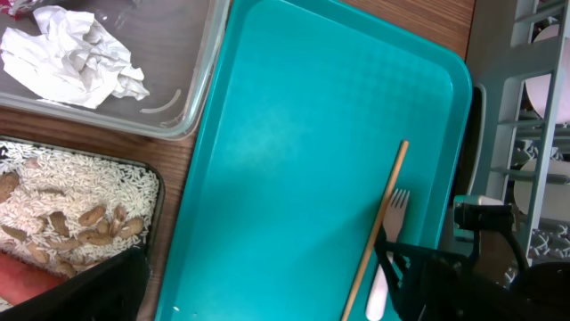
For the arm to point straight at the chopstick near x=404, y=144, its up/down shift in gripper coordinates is 6.1 cm down.
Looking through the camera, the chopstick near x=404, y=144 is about 34.6 cm away.
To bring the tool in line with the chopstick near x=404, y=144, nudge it right.
